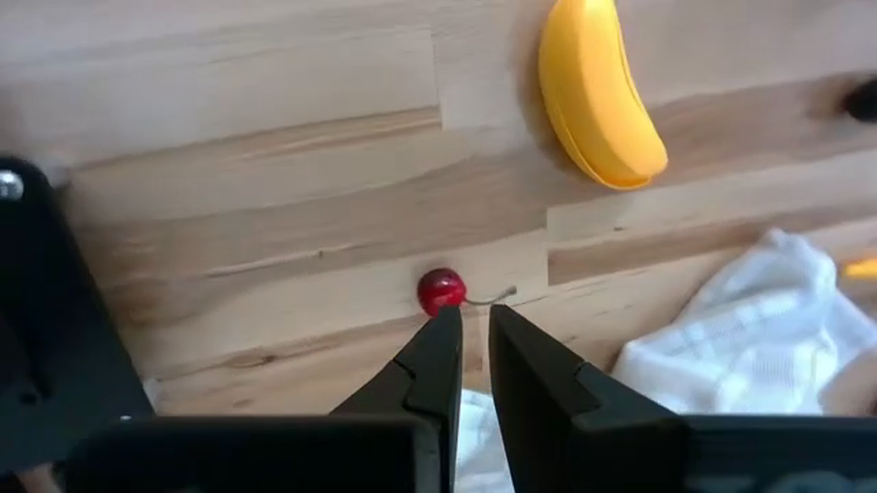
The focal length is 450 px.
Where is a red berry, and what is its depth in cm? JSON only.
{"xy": [439, 291], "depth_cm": 21.5}
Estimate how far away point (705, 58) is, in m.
0.212
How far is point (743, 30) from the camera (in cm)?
21.1
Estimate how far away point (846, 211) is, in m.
0.264
